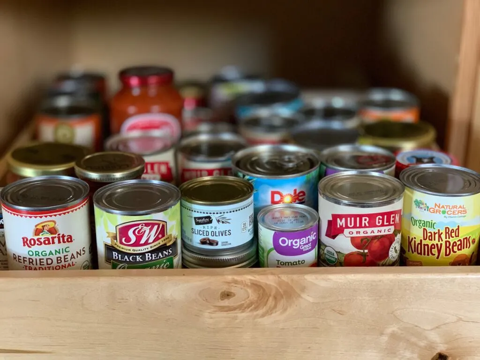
Q1. Which is further off, the small can at pixel (359, 219) or the silver metal can lid at pixel (276, 161)? Reply in plain English.
A1. Comparing the small can at pixel (359, 219) with the silver metal can lid at pixel (276, 161), the object at greater depth is the silver metal can lid.

Q2. Could you tell me how far apart the gold metal can lid at pixel (45, 159) and the small can at pixel (359, 219) really are? Reply in plain English.
A2. The gold metal can lid at pixel (45, 159) and the small can at pixel (359, 219) are 32.7 centimetres apart.

Q3. distance camera the metal can lid at pixel (136, 197)
Reply in plain English.
A3. The metal can lid at pixel (136, 197) lies at roughly 77.5 centimetres from the camera.

Q4. Find the depth of the gold metal can lid at pixel (45, 159). Reply in plain English.
A4. The distance from the camera to the gold metal can lid at pixel (45, 159) is 87.3 centimetres.

Q5. Guess how far pixel (375, 114) is from the lens. Reply in plain English.
A5. Pixel (375, 114) has a depth from the camera of 104.4 centimetres.

